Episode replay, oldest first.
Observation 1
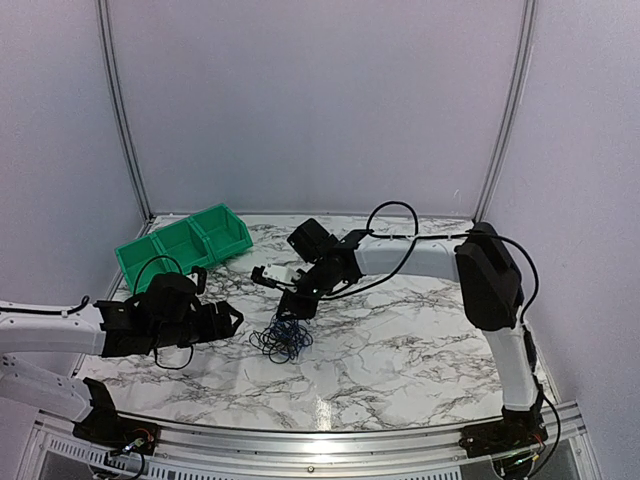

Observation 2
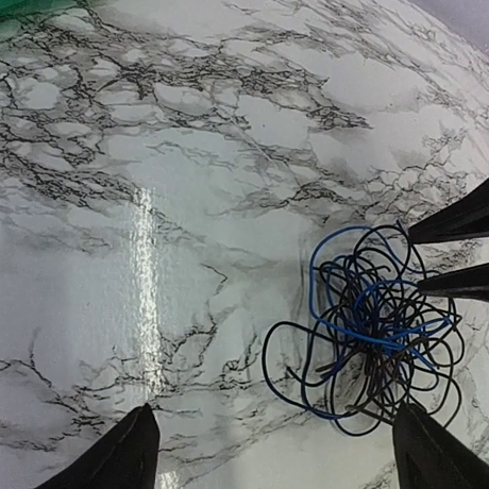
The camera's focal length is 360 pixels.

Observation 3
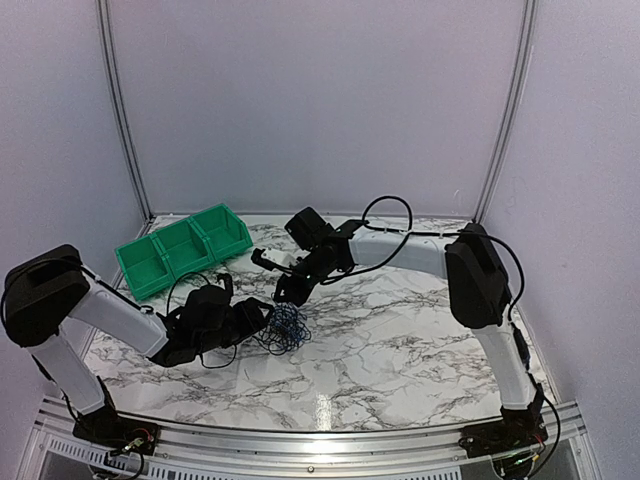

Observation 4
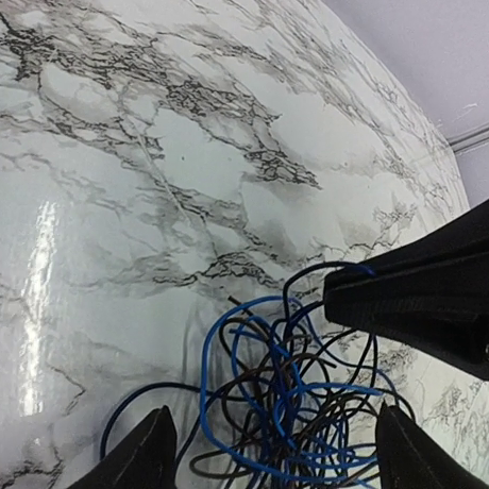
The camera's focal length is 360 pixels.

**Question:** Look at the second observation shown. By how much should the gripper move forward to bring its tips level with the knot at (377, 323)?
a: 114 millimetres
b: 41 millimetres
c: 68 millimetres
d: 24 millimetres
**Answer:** a

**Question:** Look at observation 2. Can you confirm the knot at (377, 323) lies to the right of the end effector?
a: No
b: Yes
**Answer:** b

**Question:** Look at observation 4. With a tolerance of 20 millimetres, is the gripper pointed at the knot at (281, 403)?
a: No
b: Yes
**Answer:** a

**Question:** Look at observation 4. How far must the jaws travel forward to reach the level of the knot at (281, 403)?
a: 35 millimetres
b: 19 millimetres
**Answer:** a

